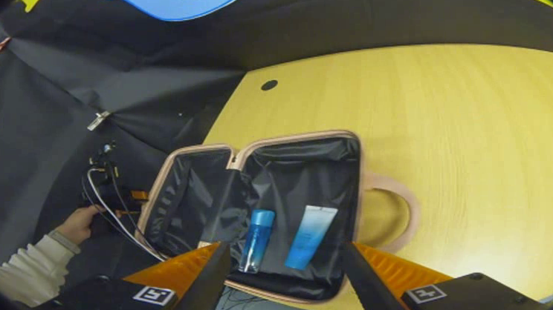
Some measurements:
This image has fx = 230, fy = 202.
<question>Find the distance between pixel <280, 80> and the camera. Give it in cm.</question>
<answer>62.7</answer>
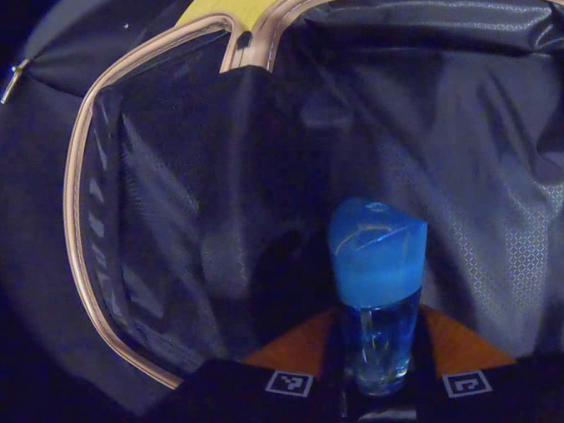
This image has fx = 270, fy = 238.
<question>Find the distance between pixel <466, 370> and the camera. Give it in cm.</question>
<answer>6.1</answer>
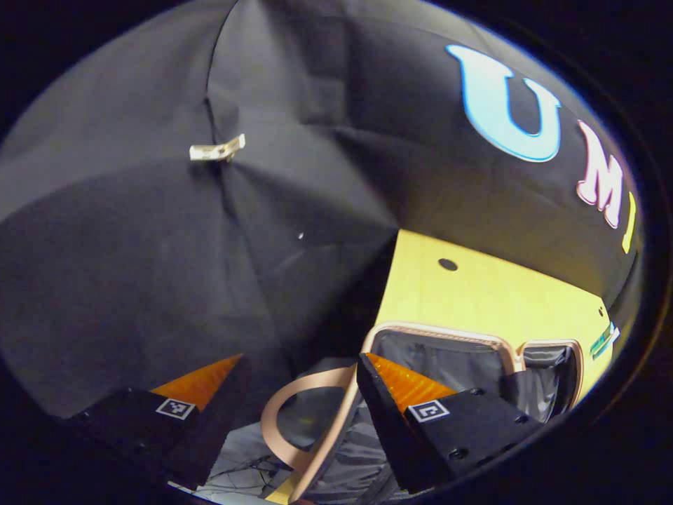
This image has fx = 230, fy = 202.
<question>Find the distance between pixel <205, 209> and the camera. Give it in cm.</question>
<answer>32.2</answer>
